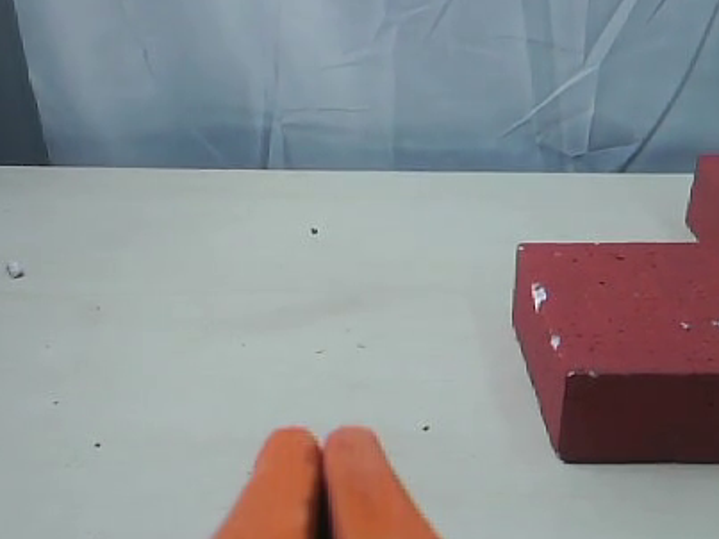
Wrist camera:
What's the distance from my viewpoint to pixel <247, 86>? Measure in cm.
74.4cm
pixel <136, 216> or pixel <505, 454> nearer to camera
Pixel <505, 454>
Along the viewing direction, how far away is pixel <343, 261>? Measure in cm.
57.2cm
